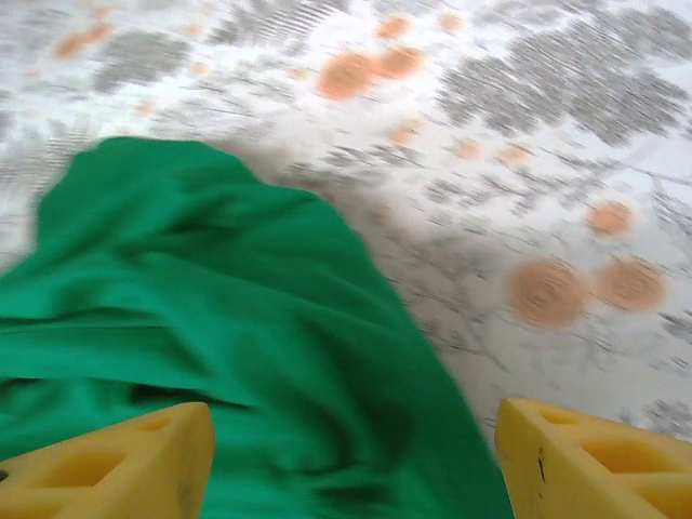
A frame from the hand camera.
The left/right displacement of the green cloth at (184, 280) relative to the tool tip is 2.8 inches left.
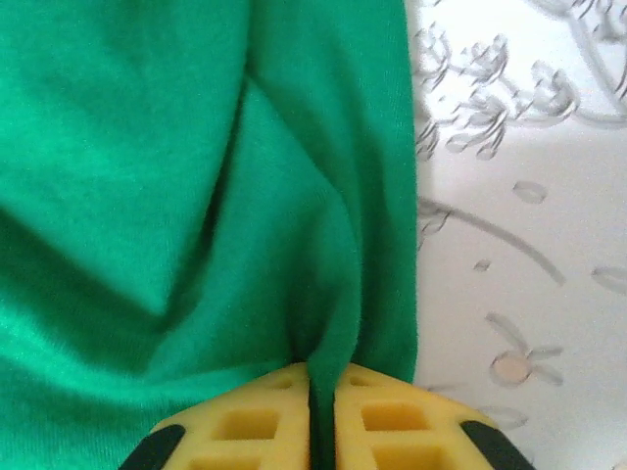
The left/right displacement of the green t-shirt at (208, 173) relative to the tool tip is 1.1 inches left.
